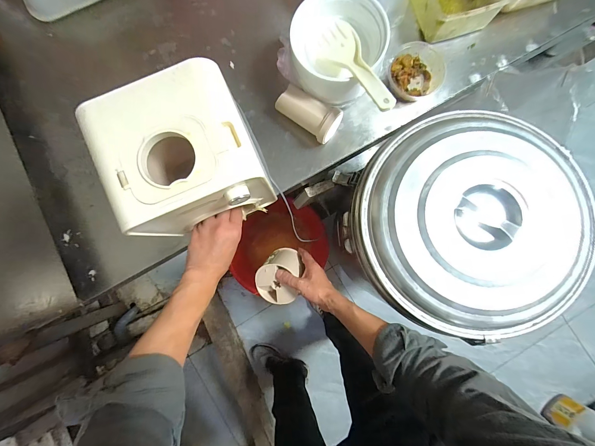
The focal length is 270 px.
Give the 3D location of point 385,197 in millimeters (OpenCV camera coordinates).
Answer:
(158, -45, 481)

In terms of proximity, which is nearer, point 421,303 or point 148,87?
point 148,87

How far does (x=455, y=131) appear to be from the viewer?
496mm

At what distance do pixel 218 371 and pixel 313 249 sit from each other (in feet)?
2.383

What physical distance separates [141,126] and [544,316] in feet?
2.231

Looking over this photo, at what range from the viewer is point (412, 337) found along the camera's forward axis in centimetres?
42.0

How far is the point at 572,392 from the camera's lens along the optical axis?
129.7cm

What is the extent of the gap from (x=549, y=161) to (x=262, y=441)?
1310 millimetres

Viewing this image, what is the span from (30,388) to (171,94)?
1195 millimetres

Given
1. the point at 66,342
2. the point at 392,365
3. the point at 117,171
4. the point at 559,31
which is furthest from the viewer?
the point at 66,342

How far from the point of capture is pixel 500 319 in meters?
0.454

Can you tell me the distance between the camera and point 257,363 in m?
1.241

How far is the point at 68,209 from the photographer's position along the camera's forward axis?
0.594 meters

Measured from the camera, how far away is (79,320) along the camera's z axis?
1.077 meters

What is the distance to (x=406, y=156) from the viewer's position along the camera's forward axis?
49.2 cm

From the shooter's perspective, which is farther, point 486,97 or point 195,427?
point 195,427

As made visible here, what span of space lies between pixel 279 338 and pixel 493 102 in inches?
45.64

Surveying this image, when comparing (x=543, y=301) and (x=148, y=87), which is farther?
(x=543, y=301)

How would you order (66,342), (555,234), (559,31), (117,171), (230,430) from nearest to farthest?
(117,171)
(555,234)
(559,31)
(66,342)
(230,430)

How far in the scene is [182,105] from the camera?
0.298m

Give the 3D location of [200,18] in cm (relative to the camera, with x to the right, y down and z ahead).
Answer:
(-21.4, -44.9, 59.0)

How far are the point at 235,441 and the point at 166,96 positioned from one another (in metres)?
1.515

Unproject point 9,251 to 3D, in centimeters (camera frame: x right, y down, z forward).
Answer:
(-45.7, 4.5, 42.7)
